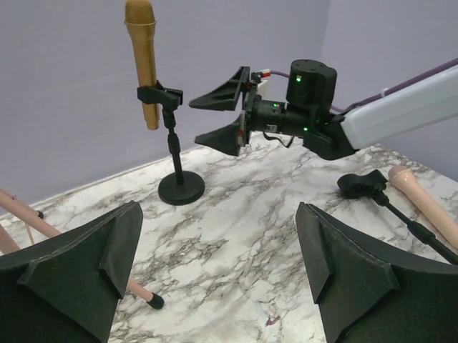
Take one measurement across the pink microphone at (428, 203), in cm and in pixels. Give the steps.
True span ≈ 3.6 cm
Opposite edges: (421, 211), (433, 199)
Span in pixels = √((433 - 421)² + (211 - 199)²) = 17 px
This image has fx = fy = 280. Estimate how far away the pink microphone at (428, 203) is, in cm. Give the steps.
Depth = focal length × true span / span in pixels = 280 × 3.6 / 17 = 59.3 cm
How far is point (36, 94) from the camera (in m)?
0.54
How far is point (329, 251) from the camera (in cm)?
10.4
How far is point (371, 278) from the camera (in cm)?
7.3
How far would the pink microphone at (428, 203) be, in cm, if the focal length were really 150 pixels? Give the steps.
Depth = focal length × true span / span in pixels = 150 × 3.6 / 17 = 31.8 cm
